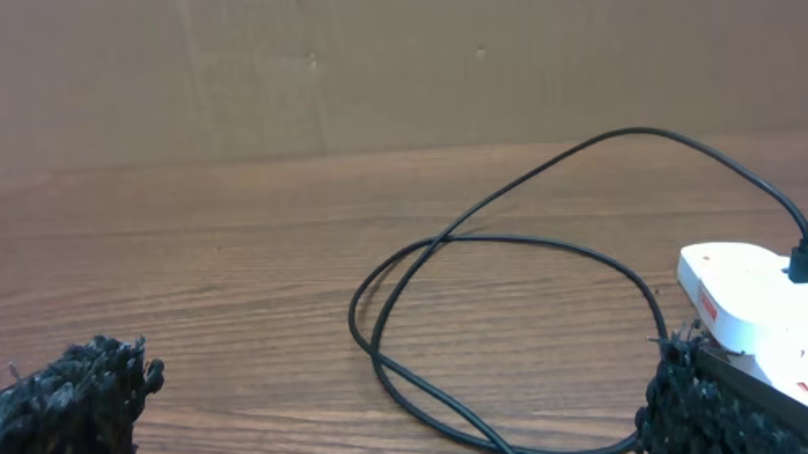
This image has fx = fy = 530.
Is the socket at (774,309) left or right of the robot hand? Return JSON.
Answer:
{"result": "right"}
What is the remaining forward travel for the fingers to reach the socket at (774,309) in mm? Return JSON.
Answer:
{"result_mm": 146}
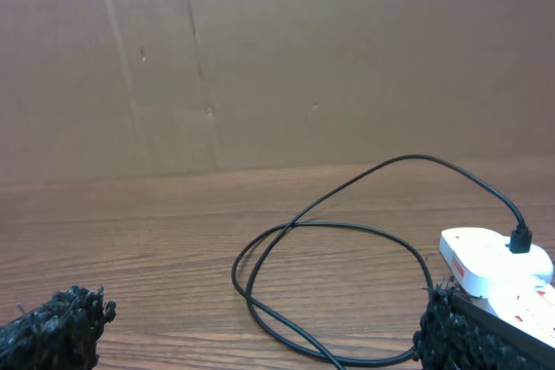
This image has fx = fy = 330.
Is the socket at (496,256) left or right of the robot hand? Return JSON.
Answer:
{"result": "right"}
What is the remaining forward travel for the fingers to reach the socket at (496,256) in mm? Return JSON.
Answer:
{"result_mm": 159}
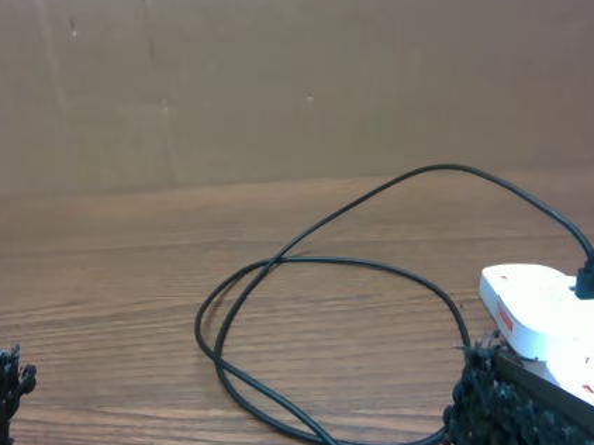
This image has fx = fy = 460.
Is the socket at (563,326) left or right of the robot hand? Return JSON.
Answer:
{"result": "right"}
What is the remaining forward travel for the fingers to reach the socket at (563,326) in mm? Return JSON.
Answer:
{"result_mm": 144}
